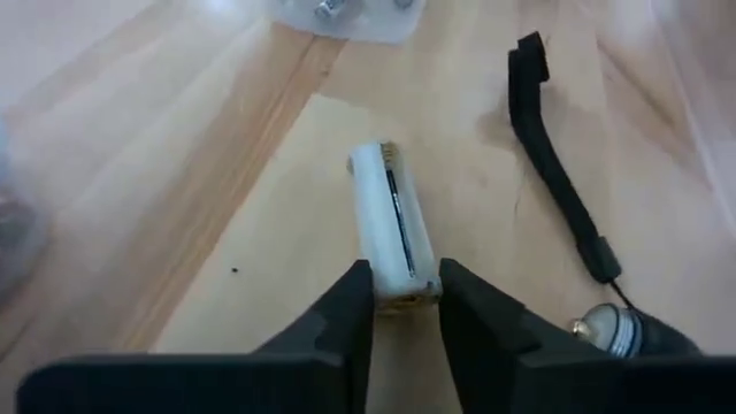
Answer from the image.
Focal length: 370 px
<question>Teleop here, how wide is the white cylinder so I can set the jaws?</question>
<answer>around 0.8 inches</answer>
<question>Distance of the black strap from the lens?</question>
<answer>around 6.0 inches</answer>
<question>Tell me the distance between the metal-tipped black cap at pixel (616, 331) and the white cylinder at pixel (389, 219).</question>
<answer>around 2.6 inches</answer>
